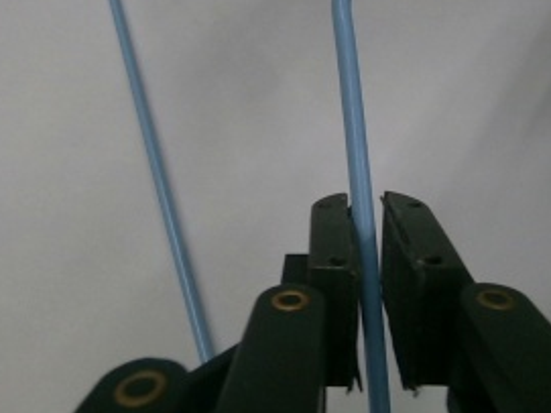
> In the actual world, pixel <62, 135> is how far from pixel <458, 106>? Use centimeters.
approximately 15.5 centimeters
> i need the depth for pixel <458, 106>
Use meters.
approximately 0.170 meters
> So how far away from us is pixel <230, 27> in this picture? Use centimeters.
approximately 19.0 centimeters
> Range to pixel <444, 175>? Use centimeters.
approximately 16.0 centimeters
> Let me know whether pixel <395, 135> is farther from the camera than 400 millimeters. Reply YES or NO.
NO
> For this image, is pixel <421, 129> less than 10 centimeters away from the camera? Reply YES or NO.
NO
